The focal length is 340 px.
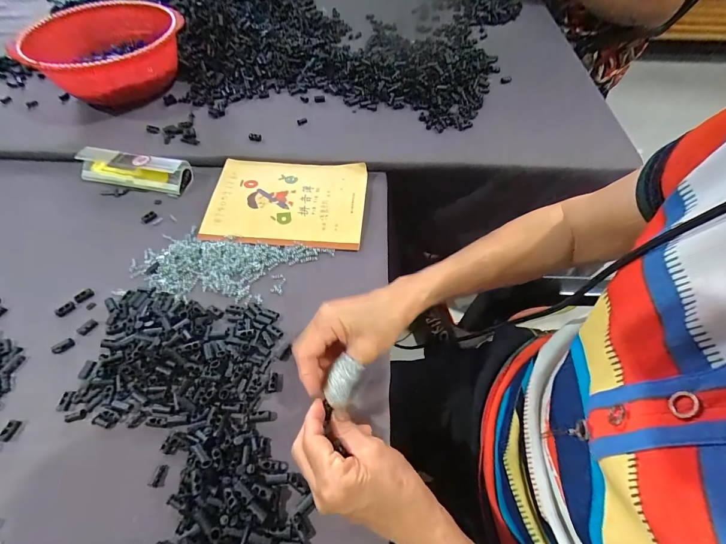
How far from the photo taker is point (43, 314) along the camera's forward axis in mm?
390

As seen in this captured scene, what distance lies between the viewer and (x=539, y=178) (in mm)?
501

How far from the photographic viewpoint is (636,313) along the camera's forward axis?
0.721 ft

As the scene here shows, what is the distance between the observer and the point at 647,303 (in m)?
0.21

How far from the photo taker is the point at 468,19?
0.76 meters

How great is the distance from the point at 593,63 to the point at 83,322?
4.053 feet

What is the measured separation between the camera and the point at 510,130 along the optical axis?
27.00 inches

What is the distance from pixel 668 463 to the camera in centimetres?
17.6

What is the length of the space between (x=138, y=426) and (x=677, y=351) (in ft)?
1.39

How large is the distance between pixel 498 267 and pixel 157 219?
43.9cm

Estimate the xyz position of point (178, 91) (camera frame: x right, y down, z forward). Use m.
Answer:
(-0.325, -0.316, 0.592)

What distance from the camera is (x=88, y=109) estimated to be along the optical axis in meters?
0.57

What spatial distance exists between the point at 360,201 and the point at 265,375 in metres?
0.26

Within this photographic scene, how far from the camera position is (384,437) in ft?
1.00

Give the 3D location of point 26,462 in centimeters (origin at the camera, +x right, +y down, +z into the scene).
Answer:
(-30.3, 17.2, 30.3)

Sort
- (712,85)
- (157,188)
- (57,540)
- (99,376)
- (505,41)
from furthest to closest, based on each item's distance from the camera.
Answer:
(712,85)
(505,41)
(157,188)
(99,376)
(57,540)

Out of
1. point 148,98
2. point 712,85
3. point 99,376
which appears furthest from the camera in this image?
point 712,85

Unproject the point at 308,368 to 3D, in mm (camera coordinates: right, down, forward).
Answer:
(-47, 83, 288)

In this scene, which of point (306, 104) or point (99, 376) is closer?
point (99, 376)

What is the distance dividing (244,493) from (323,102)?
563 millimetres

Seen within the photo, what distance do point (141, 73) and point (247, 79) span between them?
16.3 centimetres

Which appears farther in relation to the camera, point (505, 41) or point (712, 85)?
point (712, 85)
